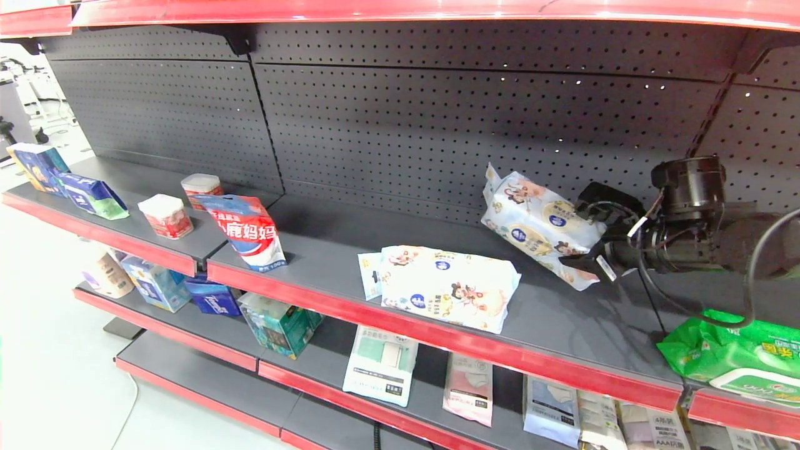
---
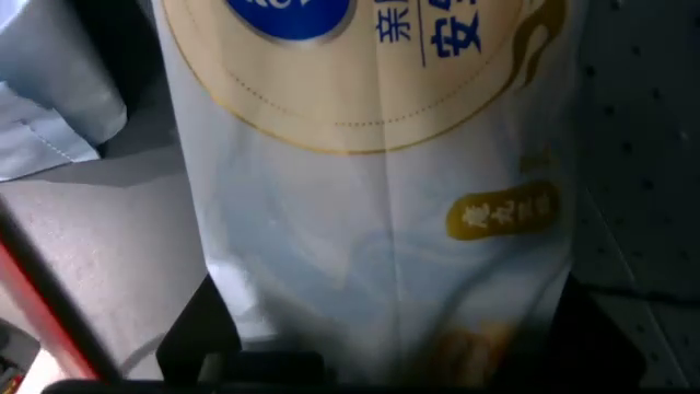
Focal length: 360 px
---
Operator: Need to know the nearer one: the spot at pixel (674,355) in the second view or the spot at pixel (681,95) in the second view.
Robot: It looks like the spot at pixel (681,95) in the second view is nearer.
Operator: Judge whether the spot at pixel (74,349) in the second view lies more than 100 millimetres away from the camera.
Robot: Yes
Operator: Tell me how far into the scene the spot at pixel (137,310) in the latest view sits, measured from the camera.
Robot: I'd estimate 188 millimetres.
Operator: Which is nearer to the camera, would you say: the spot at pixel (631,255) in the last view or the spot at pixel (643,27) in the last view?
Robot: The spot at pixel (643,27) in the last view, by the look of it.
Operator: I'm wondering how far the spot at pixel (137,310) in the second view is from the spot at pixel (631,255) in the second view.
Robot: I get 308 millimetres.
